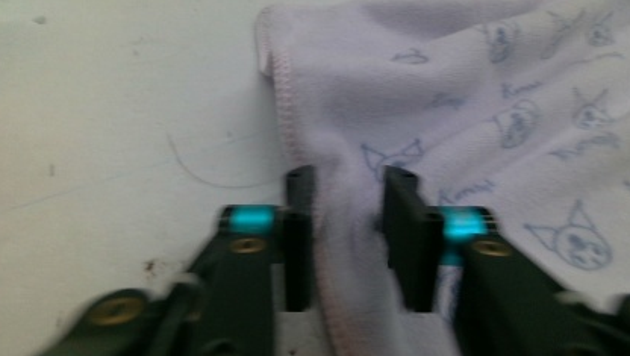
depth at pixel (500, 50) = 6.4in
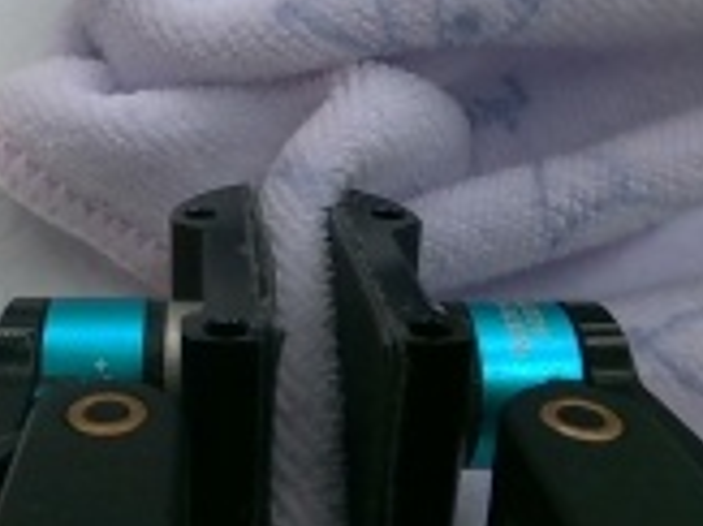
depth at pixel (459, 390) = 3.1in
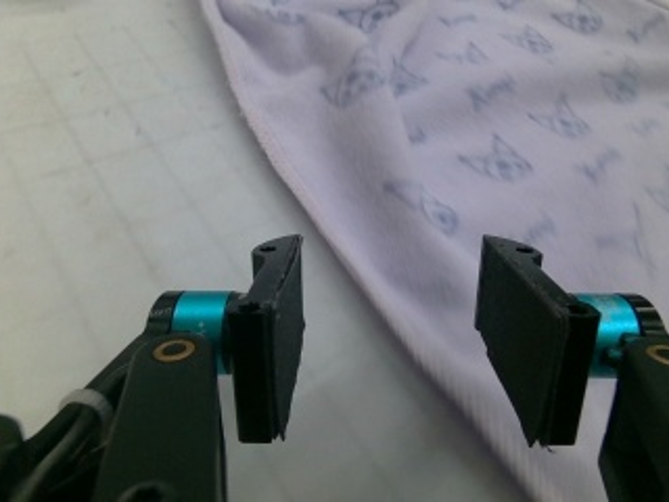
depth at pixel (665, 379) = 2.4in
